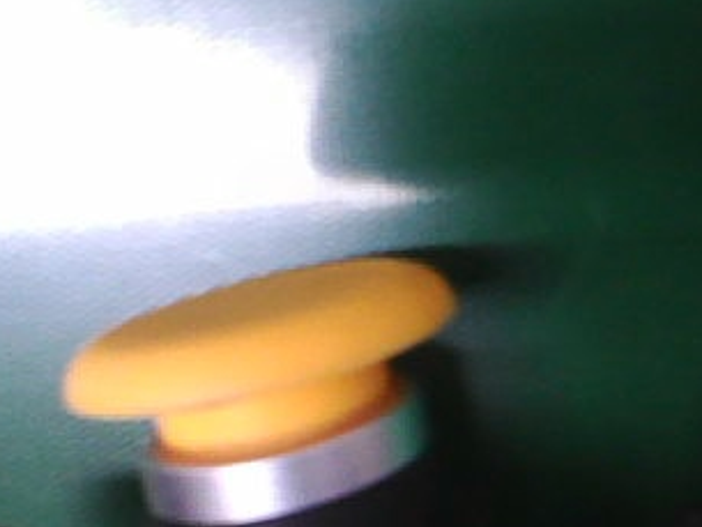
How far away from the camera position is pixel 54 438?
13.6 centimetres

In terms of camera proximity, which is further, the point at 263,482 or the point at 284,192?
the point at 284,192

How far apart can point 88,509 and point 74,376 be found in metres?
0.03

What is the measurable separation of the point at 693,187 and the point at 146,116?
0.06 m

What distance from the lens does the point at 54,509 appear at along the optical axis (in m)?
0.14

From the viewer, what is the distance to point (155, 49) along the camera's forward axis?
0.425ft

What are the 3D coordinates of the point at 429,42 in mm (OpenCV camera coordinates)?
(9, -24, 126)

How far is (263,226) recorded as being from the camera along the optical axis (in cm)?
13.0

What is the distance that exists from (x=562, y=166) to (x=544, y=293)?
0.047 ft

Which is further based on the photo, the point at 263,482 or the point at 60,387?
the point at 60,387

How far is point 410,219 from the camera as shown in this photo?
129 millimetres

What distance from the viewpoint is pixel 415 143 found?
0.13 m

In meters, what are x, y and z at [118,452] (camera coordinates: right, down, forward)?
(-0.028, 0.023, 0.135)

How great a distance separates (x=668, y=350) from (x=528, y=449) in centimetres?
1.9

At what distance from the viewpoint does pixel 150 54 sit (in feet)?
0.42

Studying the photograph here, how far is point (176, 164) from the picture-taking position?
0.429ft

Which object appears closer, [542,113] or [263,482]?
[263,482]

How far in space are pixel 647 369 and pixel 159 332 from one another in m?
0.06

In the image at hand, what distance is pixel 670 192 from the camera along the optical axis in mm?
126

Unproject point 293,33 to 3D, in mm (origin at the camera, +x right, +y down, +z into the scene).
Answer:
(-6, -26, 128)

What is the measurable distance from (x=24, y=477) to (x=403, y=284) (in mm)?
56
